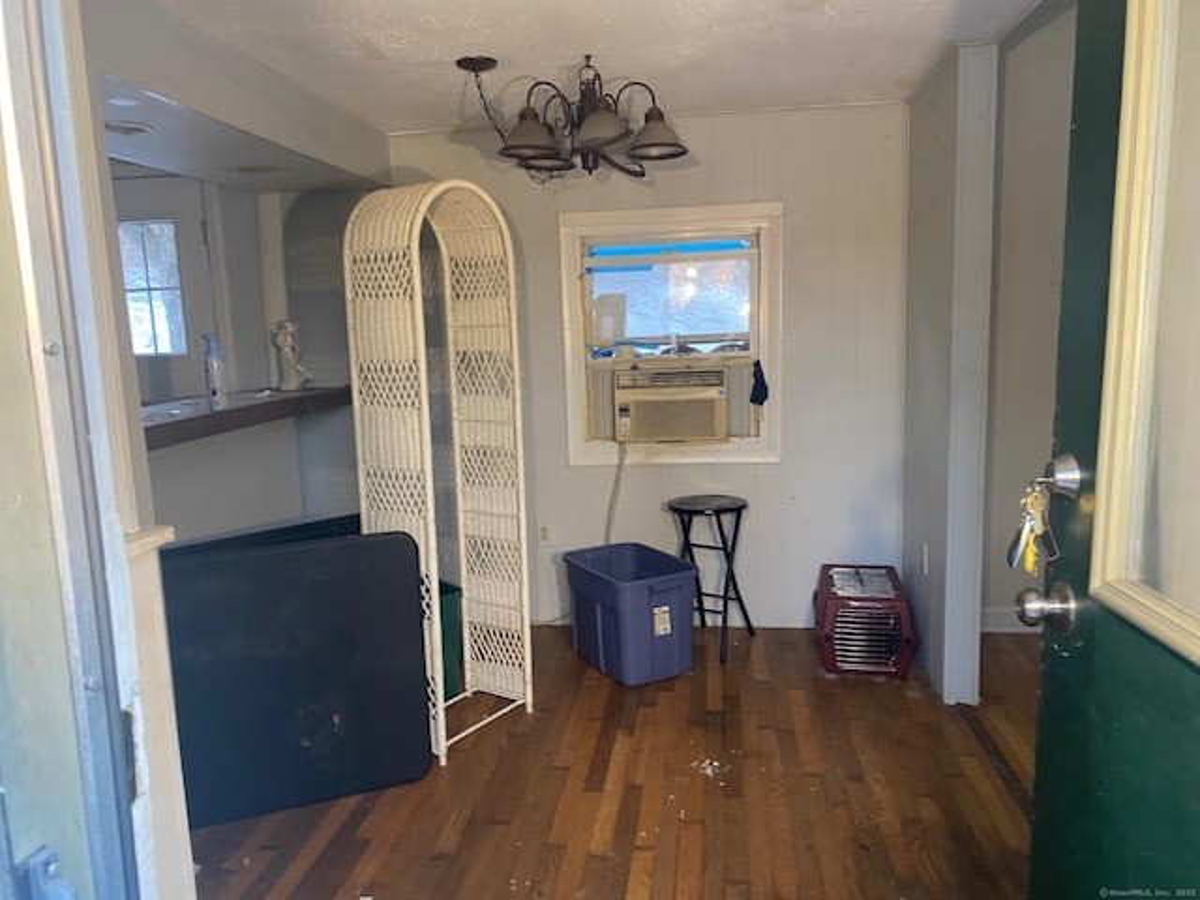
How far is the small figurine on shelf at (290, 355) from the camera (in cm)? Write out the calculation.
Edges: (285, 319), (296, 390)
True size ≈ 29.7 cm
Apparent size = √((296 − 285)² + (390 − 319)²) = 72 px
Focal length ≈ 840 px
Depth = focal length × true size / apparent size = 840 × 29.7 / 72 = 346.5 cm
